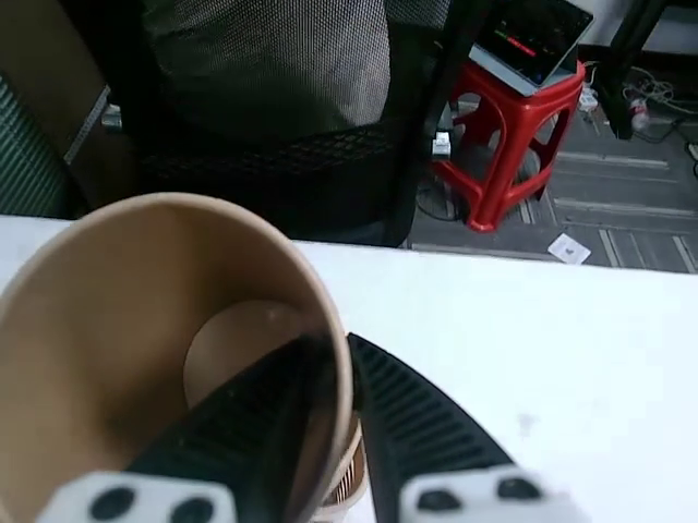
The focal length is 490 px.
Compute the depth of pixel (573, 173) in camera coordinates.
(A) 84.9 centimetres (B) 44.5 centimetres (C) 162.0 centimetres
C

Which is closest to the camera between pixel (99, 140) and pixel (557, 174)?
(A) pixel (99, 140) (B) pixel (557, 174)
A

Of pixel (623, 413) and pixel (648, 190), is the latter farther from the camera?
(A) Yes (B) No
A

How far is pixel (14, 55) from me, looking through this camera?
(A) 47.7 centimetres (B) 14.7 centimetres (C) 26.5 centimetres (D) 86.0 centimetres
D

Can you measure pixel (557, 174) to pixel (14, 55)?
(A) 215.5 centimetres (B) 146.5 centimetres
B

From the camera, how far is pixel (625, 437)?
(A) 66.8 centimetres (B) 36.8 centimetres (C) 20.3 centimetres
B

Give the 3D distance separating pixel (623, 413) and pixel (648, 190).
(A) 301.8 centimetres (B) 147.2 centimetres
B

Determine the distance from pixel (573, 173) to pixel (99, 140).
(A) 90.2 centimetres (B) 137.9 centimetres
B

